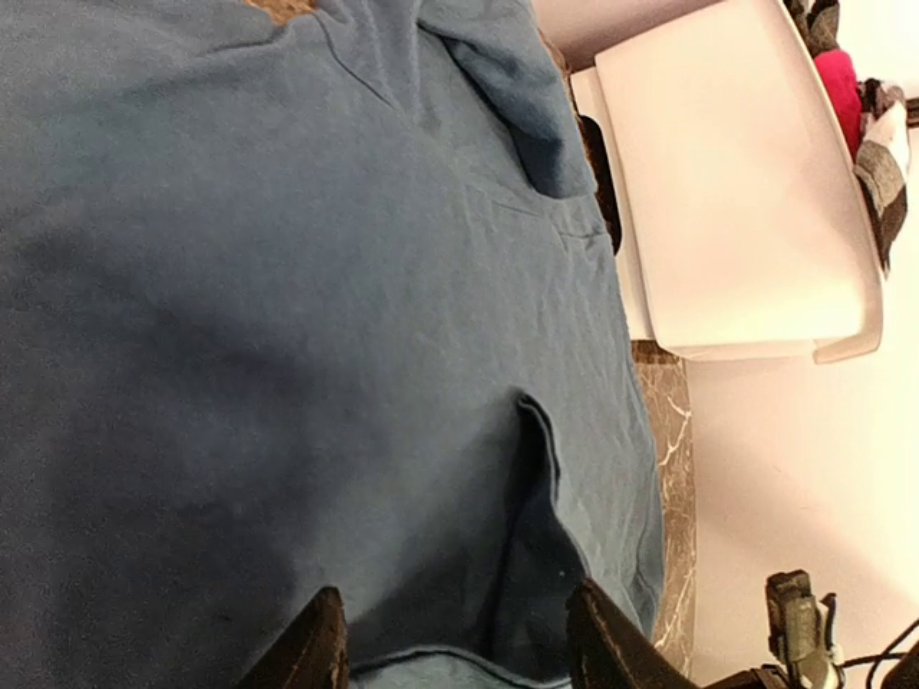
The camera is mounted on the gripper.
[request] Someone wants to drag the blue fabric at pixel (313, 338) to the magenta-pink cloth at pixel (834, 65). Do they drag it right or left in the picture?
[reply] right
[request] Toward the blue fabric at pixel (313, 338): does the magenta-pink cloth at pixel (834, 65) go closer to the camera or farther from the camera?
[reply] closer
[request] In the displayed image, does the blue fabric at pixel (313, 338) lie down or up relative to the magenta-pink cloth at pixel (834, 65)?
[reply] down
